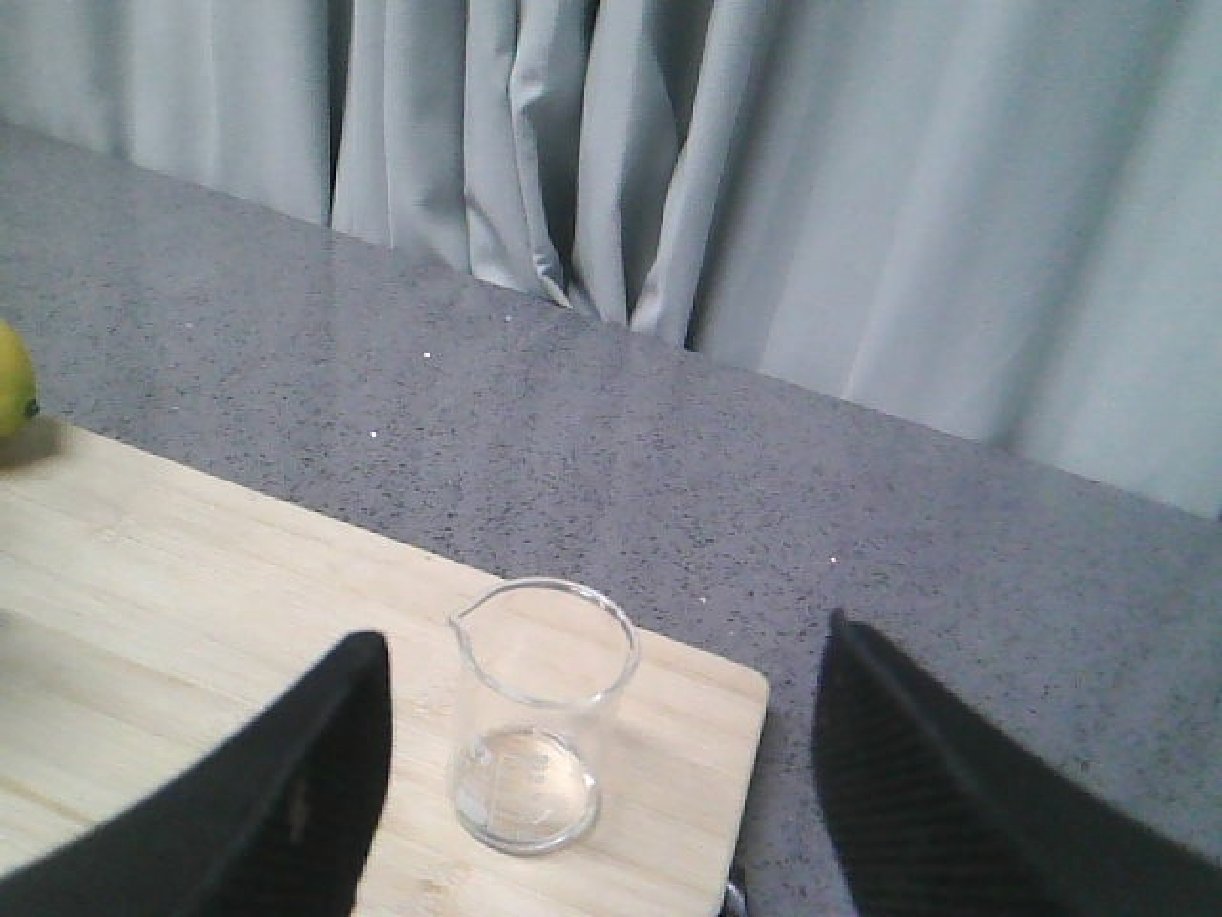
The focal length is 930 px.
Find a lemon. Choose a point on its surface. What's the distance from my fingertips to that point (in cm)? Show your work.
Where the fingertips would meet: at (623, 691), depth ≈ 11.7 cm
Lemon: at (20, 390), depth ≈ 35.0 cm
Ahead = object depth - fingertip depth = 35.0 - 11.7 = 23.3 cm
Right of the fingertips ≈ -22.3 cm
Down from the fingertips ≈ -4.9 cm
Straight-line distance = √(ahead² + right² + down²) = √(23.3² + (-22.3)² + (-4.9)²) = 32.6 cm
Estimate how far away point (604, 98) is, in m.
0.575
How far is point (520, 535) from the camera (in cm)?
41.5
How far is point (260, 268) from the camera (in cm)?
61.4
